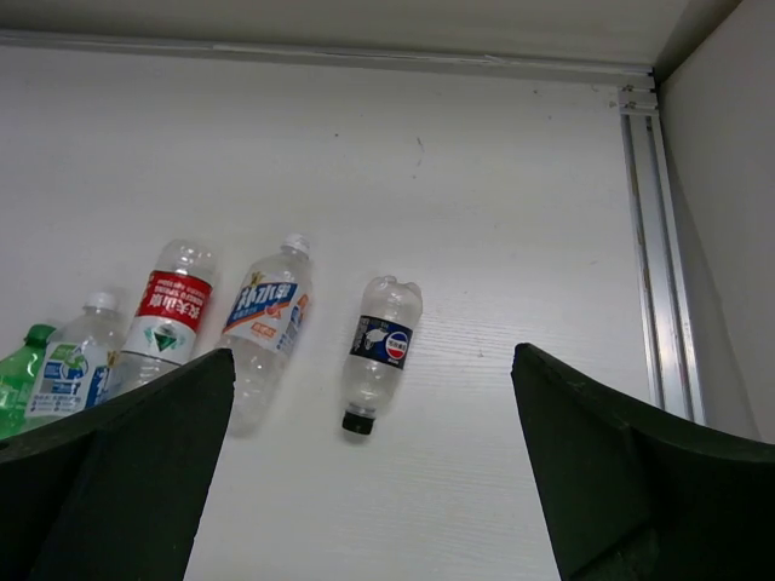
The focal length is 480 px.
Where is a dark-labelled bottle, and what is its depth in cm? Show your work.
Location: (377, 350)
Edges: (350, 432), (399, 283)
Apparent span = √((399 − 350)² + (432 − 283)²) = 157 px
True span ≈ 15.1 cm
Depth = focal length × true span ÷ apparent span = 480 × 15.1 ÷ 157 = 46.2 cm
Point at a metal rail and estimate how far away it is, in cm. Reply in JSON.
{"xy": [660, 243], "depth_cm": 56.2}
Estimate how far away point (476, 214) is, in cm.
57.1
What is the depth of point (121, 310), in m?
0.529
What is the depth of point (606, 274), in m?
0.545
